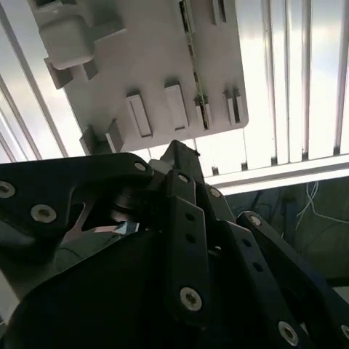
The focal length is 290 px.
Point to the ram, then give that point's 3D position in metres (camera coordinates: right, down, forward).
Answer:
(193, 58), at (0.021, -0.127, 0.315)

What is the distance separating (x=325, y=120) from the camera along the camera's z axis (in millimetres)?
363

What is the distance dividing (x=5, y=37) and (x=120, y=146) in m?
0.18

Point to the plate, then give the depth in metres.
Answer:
(148, 51), 0.315 metres

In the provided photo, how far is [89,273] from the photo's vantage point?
68 mm

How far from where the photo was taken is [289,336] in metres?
0.07

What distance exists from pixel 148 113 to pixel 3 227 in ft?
0.98

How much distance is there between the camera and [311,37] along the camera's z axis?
0.31 meters

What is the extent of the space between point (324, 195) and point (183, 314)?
5.004ft

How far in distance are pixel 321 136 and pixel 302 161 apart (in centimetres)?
4.1

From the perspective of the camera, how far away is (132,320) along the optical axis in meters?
0.06

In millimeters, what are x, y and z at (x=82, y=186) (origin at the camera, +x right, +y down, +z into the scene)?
(-30, 4, 91)

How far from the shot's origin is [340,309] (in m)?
0.09

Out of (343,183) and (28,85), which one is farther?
(343,183)

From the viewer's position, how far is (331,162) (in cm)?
39.2

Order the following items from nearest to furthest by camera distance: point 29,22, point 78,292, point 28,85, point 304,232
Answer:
point 78,292 → point 29,22 → point 28,85 → point 304,232

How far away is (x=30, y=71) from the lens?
335 mm

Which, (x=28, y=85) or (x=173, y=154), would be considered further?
(x=28, y=85)

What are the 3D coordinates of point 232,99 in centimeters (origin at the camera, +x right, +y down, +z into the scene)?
(6.4, -8.3, 32.1)
